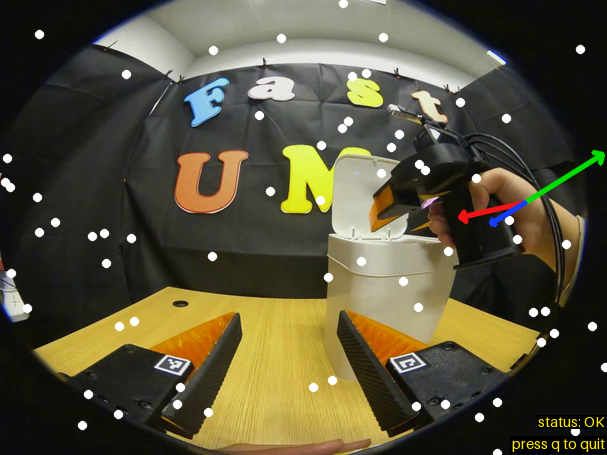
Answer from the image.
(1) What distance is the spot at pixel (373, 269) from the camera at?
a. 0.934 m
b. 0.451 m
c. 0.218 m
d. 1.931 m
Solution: c
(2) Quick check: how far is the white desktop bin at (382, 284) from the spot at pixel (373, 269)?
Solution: 0.025 m.
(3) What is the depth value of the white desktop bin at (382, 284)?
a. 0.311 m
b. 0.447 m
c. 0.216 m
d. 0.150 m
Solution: c
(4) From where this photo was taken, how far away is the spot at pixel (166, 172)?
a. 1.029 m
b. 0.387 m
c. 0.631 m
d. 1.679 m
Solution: c
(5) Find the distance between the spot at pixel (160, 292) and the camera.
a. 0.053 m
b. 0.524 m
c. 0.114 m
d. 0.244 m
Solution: b
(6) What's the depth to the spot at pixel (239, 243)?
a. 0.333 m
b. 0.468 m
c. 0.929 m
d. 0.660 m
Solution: d
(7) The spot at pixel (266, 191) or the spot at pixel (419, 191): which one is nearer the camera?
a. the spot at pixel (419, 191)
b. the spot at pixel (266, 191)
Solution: a
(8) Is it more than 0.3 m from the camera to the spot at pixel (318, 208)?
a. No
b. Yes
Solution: b
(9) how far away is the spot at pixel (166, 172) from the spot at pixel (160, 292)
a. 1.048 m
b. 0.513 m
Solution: b
